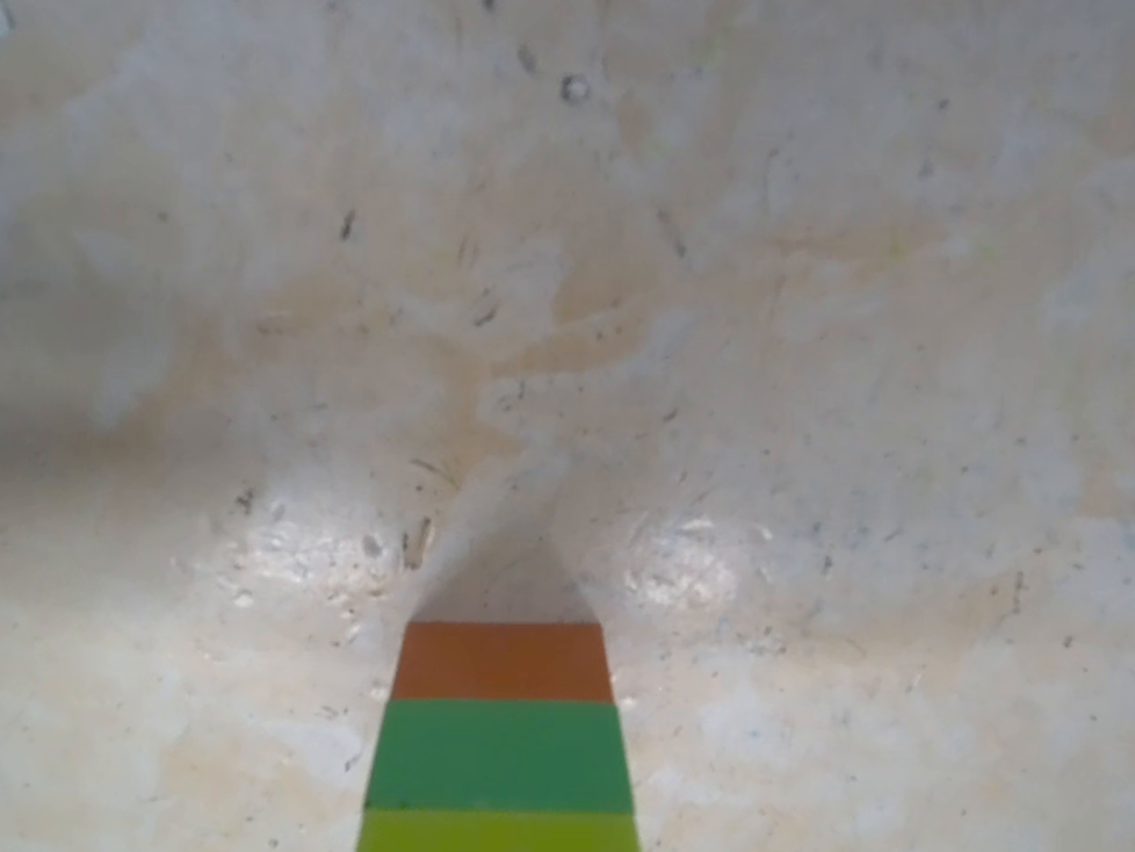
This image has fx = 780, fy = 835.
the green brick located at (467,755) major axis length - 1 in
